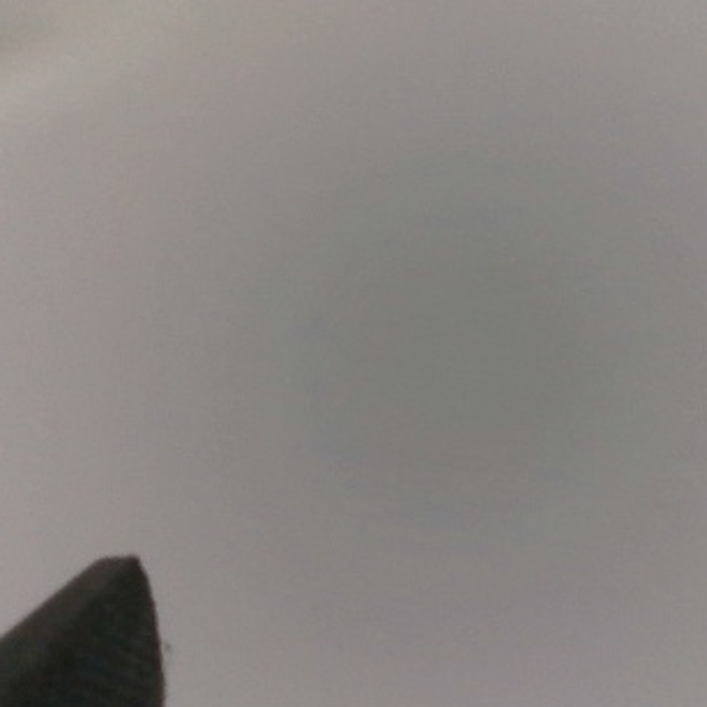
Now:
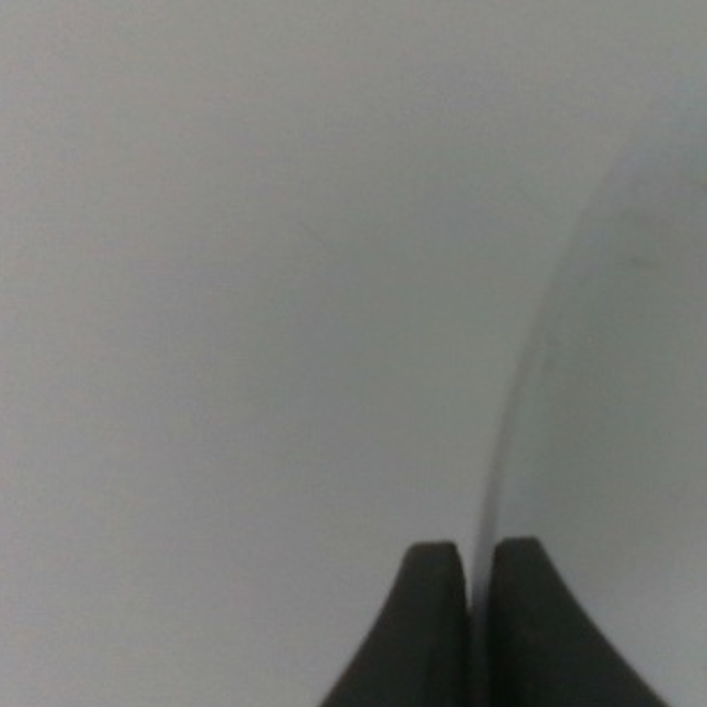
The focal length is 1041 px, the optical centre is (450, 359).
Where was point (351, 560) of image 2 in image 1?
[38, 382]
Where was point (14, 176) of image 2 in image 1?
out of view
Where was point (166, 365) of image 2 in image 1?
out of view
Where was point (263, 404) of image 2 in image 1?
out of view
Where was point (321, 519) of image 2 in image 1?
out of view
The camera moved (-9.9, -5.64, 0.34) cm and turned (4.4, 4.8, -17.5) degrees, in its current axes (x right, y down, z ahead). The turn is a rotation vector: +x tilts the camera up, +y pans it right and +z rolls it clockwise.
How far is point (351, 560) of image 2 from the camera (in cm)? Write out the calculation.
Same point in image 1: (38, 382)
Lens distortion: small
With the camera's turn undone = (38, 382) rotated by (-4.4, -4.8, 17.5) degrees = (-65, 320)
Parallax in x = -65 - 351 = -416 px
Pixels from centre = -65 - 450 = -515 px
Depth = (focal length × move right - pixels from centre × move ahead) / parallax = (1041 × (-9.9) - (-515) × 0.34) / (-416) = (-10305.9 - (-175.1)) / (-416) = -10130.8 / (-416) = 24.4 cm
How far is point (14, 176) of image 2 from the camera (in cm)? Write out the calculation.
Same point in image 1: out of view, so can't triangulate
Estimated depth ≈ 24.2 cm
